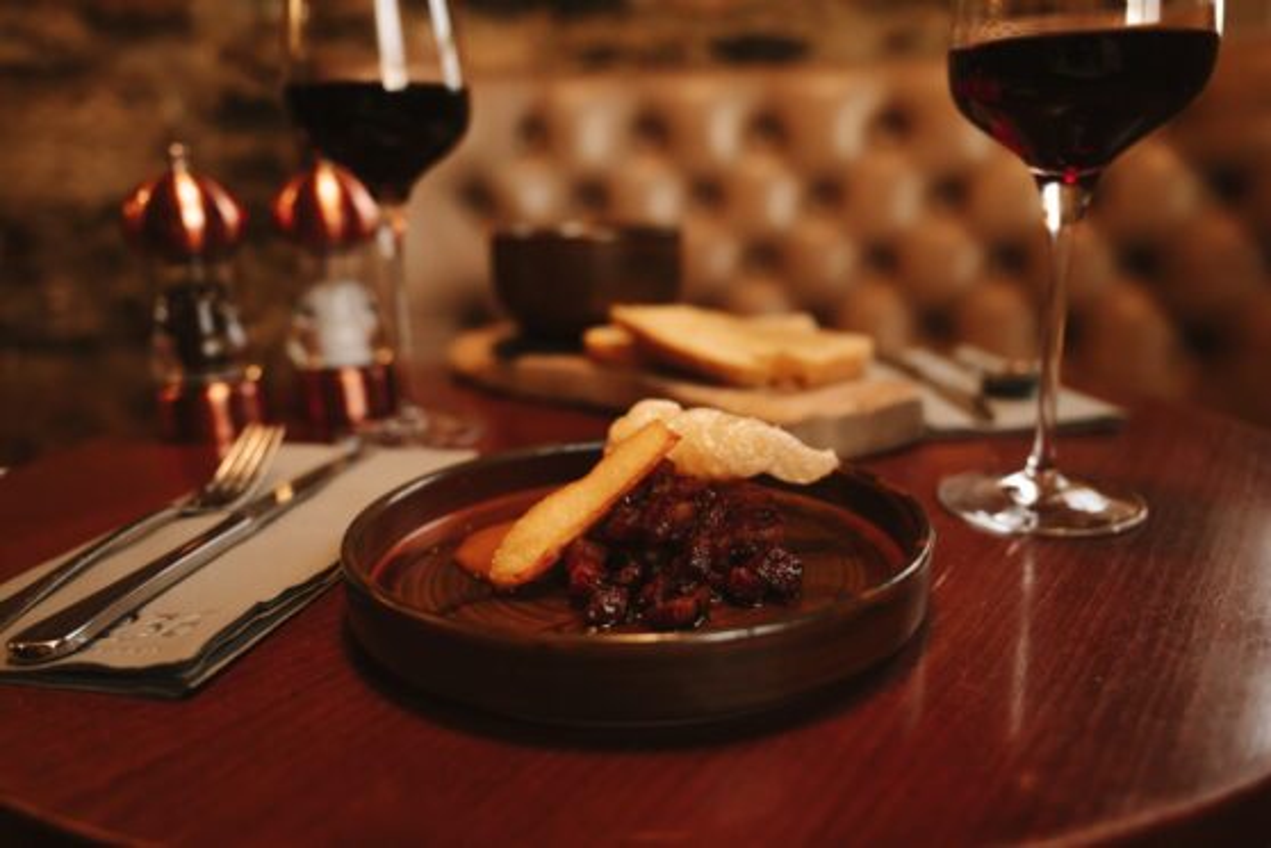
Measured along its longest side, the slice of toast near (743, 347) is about 113 mm.
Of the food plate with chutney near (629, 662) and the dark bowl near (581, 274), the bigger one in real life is the food plate with chutney.
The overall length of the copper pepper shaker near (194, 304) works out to 135 mm.
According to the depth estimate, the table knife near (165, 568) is 494 mm from the camera.
